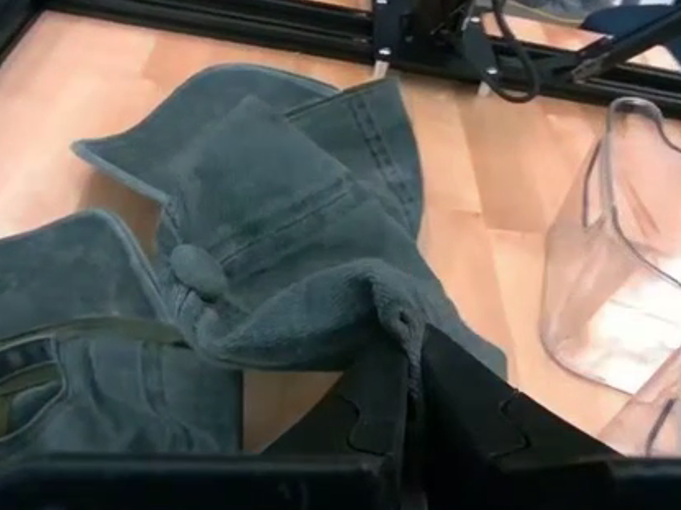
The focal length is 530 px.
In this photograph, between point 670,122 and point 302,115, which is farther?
point 670,122

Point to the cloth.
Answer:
(274, 235)

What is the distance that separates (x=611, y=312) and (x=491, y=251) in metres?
0.098

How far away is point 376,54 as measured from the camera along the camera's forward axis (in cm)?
49.8

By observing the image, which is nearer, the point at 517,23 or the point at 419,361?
the point at 419,361

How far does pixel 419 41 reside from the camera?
0.512 m

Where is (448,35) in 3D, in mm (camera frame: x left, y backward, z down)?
(-105, -506, -212)

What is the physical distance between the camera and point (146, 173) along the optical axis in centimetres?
34.2

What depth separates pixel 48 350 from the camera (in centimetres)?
25.9

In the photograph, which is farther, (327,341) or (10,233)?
(10,233)

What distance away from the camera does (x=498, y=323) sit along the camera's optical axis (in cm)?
34.1

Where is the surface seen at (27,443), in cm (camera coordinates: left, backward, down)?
(13.6, -23.4, 8.2)

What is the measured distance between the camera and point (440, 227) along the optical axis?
1.282 feet

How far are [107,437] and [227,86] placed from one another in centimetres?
25.6

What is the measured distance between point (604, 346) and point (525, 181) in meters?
0.173

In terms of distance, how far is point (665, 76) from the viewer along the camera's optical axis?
1.887ft

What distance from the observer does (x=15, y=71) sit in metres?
0.415

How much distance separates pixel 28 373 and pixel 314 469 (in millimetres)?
265
